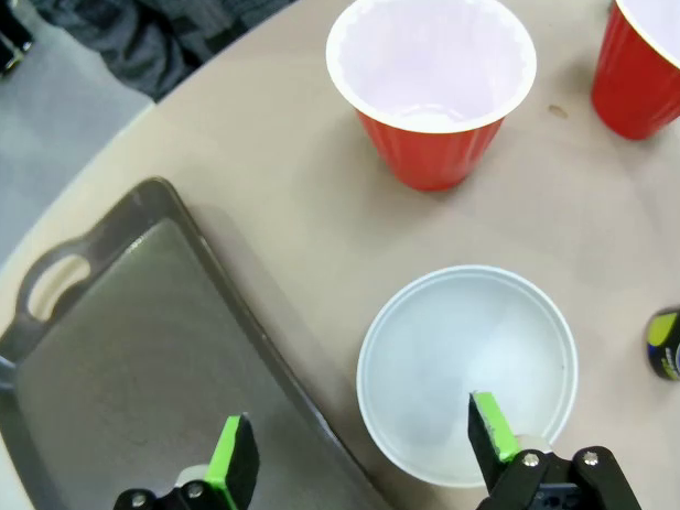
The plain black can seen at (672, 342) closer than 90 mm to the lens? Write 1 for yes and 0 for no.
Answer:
0
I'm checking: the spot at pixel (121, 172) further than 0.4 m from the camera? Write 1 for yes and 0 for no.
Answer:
0
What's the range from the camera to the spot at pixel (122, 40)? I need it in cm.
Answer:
35.0 cm
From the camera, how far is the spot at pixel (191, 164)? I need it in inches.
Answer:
11.6 in
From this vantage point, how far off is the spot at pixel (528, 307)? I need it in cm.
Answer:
19.4 cm
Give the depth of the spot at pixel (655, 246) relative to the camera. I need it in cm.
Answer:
22.0 cm
